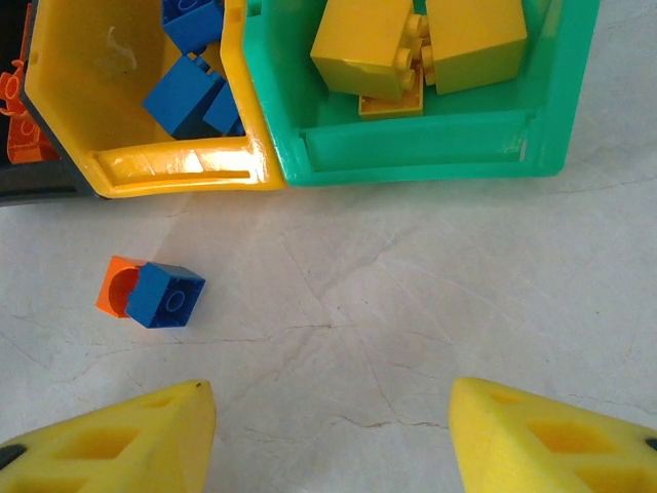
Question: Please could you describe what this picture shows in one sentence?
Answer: Two yellow gripper fingers reach over a grey marbled surface where an orange piece and a blue brick lie together, with black, yellow and green bins of toy bricks behind them.

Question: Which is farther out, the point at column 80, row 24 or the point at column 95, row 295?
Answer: point at column 95, row 295

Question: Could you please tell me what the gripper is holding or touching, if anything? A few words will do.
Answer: Nothing; it's empty.

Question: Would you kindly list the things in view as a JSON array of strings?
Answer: ["black bin", "yellow bin", "green bin", "orange bricks", "blue bricks", "yellow bricks", "yellow gripper fingers", "grey marbled surface"]

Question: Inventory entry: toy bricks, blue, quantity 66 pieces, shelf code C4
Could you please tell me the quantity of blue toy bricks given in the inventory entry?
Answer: The entry gives a quantity of 66 pieces.

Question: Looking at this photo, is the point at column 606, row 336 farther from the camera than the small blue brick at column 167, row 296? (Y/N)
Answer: N

